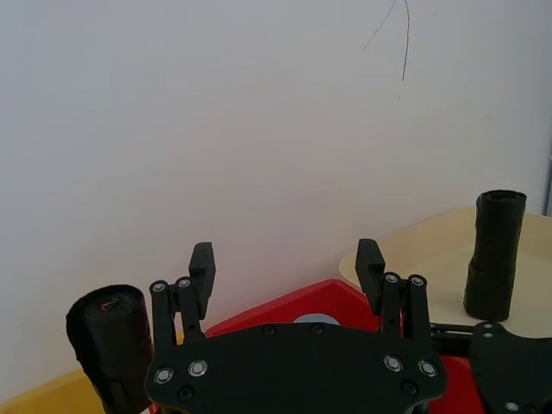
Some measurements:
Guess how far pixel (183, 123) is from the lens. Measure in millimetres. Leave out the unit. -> 326
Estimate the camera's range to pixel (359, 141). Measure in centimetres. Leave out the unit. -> 44.6
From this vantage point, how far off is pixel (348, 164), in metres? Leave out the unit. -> 0.448
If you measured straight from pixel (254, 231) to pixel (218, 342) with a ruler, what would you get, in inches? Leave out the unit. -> 11.2
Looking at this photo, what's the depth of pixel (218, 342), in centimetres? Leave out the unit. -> 11.6
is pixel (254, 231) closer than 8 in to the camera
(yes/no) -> No
